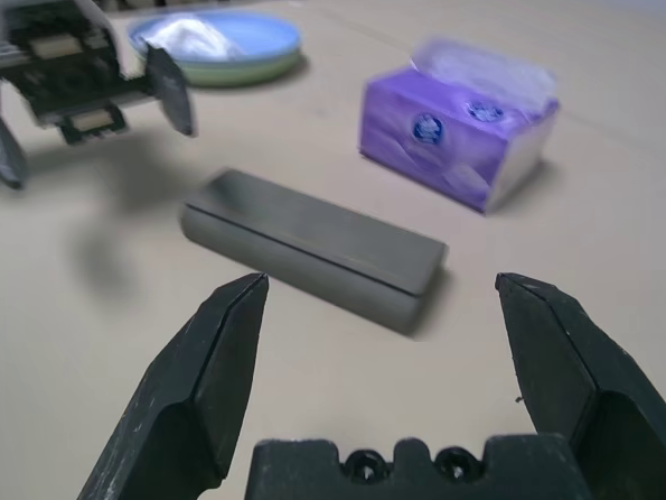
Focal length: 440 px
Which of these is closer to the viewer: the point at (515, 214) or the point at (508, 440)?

The point at (508, 440)

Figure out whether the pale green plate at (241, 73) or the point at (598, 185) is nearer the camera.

The point at (598, 185)

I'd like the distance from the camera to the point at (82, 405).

Roughly 18.9 cm

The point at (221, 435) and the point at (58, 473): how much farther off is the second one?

Roughly 7.9 cm

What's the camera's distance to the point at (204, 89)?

Roughly 47.0 cm

